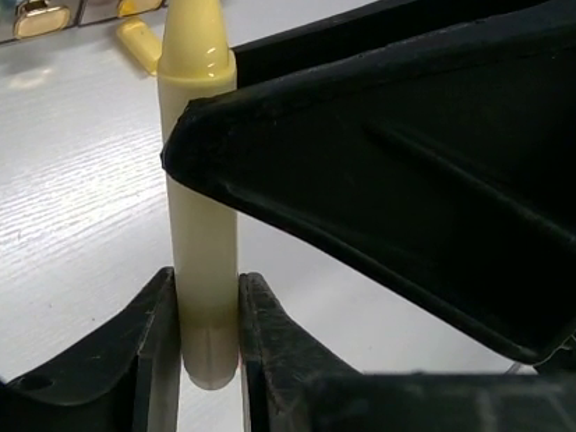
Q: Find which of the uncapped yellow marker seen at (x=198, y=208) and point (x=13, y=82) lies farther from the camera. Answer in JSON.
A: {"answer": "point (x=13, y=82)"}
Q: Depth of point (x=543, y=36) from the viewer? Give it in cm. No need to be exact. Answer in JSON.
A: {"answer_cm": 8}
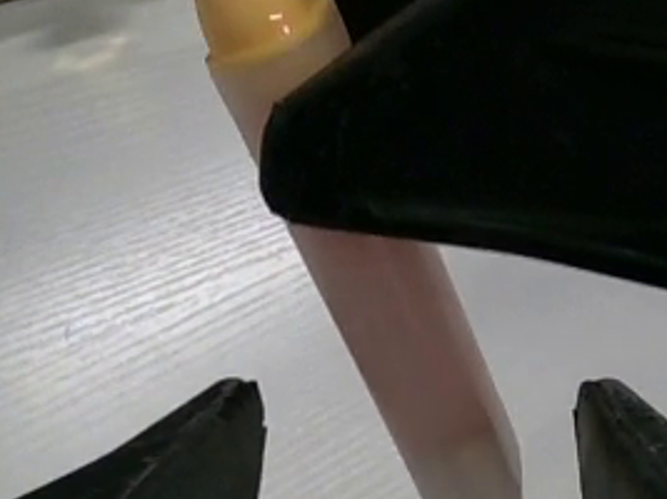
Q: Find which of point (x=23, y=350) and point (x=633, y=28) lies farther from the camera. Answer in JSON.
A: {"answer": "point (x=23, y=350)"}
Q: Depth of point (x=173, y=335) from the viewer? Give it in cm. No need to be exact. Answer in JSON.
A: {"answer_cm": 37}
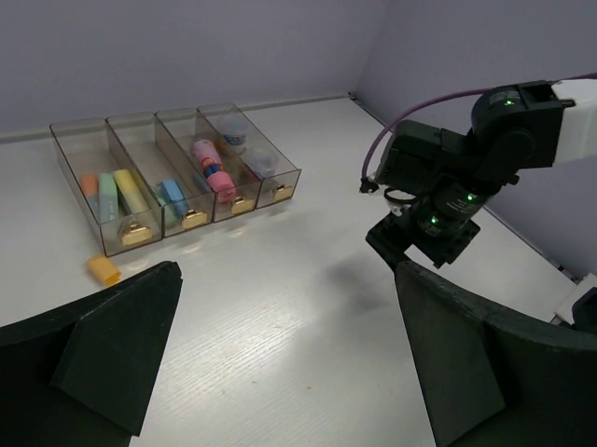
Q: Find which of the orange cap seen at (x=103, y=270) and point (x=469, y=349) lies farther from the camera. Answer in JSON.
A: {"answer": "orange cap seen at (x=103, y=270)"}
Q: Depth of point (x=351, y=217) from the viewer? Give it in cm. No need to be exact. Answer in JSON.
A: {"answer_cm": 65}
